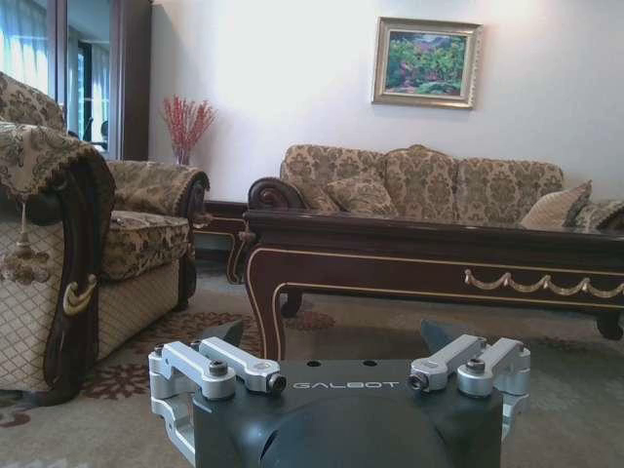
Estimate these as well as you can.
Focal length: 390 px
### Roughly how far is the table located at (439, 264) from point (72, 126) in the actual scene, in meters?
~2.83 metres

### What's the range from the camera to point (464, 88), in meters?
~3.03 metres

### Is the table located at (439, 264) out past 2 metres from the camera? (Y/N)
N

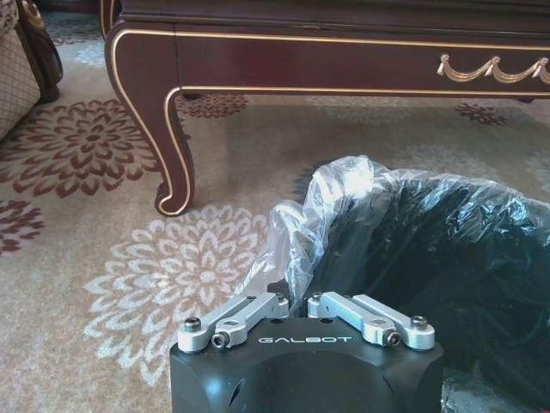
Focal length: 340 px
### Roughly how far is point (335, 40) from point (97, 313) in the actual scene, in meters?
~0.65 metres

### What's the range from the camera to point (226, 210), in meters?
~0.85 metres

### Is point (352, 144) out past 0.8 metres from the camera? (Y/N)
Y

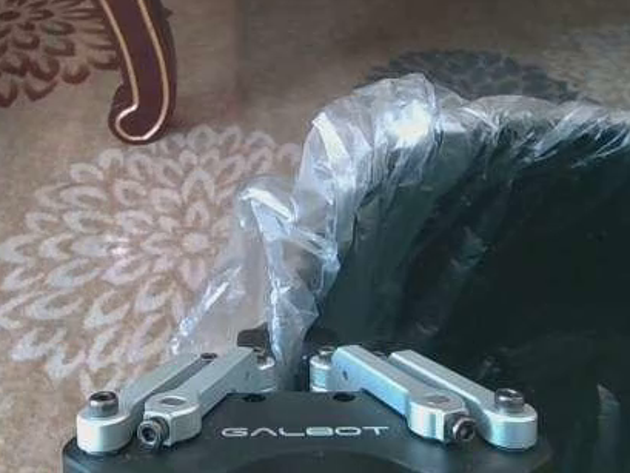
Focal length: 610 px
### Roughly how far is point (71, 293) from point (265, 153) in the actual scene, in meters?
~0.32 metres

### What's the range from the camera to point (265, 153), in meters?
~0.83 metres

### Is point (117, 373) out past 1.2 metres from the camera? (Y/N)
N

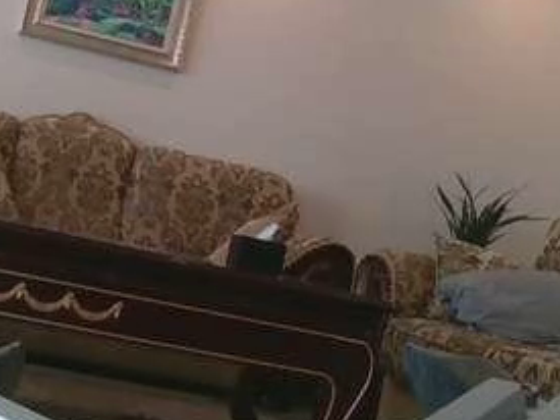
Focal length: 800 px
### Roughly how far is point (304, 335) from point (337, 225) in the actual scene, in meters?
~2.24 metres

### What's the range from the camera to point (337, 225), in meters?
~4.10 metres

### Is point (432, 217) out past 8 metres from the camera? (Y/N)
N

